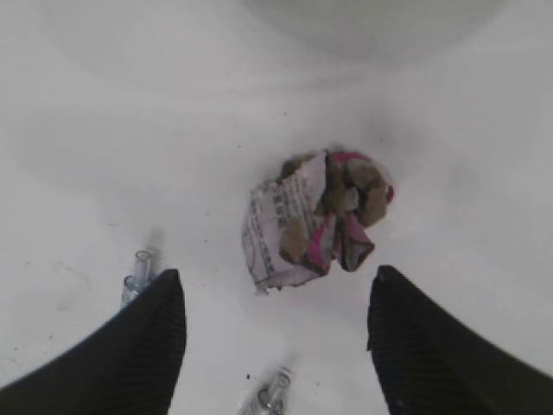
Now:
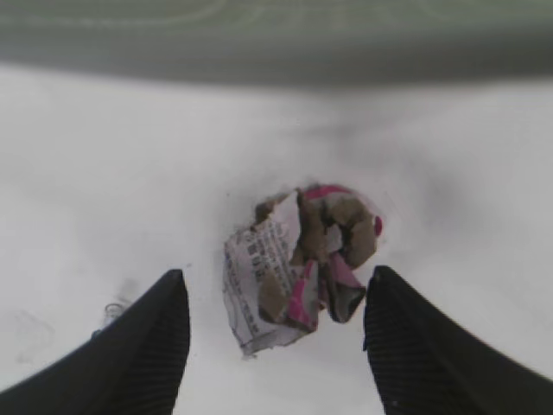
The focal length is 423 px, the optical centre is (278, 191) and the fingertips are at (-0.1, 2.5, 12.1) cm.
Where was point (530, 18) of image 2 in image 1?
out of view
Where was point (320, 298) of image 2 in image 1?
[334, 248]
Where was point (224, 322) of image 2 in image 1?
[241, 261]
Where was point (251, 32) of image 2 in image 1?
out of view
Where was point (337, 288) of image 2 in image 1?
[349, 241]
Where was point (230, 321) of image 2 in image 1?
[247, 260]
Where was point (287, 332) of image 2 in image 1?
[301, 273]
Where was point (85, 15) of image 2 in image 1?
out of view
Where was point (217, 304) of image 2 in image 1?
[235, 247]
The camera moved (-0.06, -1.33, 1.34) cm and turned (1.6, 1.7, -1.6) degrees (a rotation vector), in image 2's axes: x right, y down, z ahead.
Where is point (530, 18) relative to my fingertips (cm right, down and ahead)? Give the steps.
Same point in image 1: out of view, so can't triangulate
Estimated depth ≈ 10.9 cm
Right of the camera = (x - centre x) * depth / focal length = (530 - 278) * 10.9 / 423 = 6.5 cm
Down from the camera = (y - centre y) * depth / focal length = (18 - 191) * 10.9 / 423 = -4.5 cm
From the fingertips = (right, down, depth) - fingertips = (6.5, -4.5, 10.9) - (-0.1, 2.5, 12.1) = (6.6, -7.0, -1.2) cm
Would the fingertips close on that exact spot? no
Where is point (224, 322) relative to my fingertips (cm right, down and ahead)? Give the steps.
Same point in image 1: (241, 261)
Lens distortion: small
Without the rotation = (241, 261) rotated by (-1.6, -1.7, 1.6) degrees = (226, 272)
Disparity in y = 272 - 322 = -50 px
Pixels from centre = 272 - 191 = 81 px
Depth = (focal length * move down - pixels from centre * move ahead) / disparity = (423 * (-1.33) - 81 * 1.34) / (-50) = (-562.59 - 108.54) / (-50) = -671.13 / (-50) = 13.4 cm
Right of the camera = (x - centre x) * depth / focal length = (224 - 278) * 13.4 / 423 = -1.7 cm
Down from the camera = (y - centre y) * depth / focal length = (322 - 191) * 13.4 / 423 = 4.1 cm
From the fingertips = (right, down, depth) - fingertips = (-1.7, 4.1, 13.4) - (-0.1, 2.5, 12.1) = (-1.6, 1.6, 1.3) cm
Would the fingertips close on that exact spot? no
